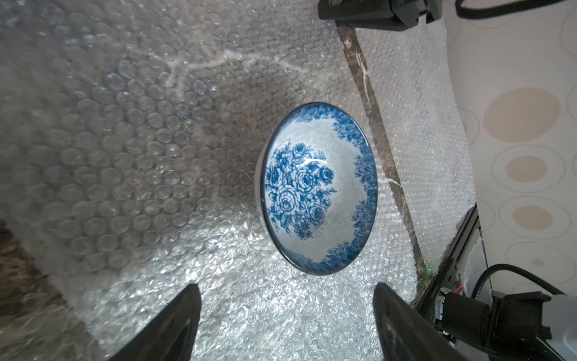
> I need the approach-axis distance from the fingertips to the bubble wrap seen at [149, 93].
3.4 in
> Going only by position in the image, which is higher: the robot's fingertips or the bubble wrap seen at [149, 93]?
the bubble wrap seen at [149, 93]
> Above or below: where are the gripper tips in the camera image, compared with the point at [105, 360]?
above
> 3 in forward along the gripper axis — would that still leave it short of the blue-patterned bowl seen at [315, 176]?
yes
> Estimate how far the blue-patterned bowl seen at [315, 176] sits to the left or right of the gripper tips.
right: 1.2 in
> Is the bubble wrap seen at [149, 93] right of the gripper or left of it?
left
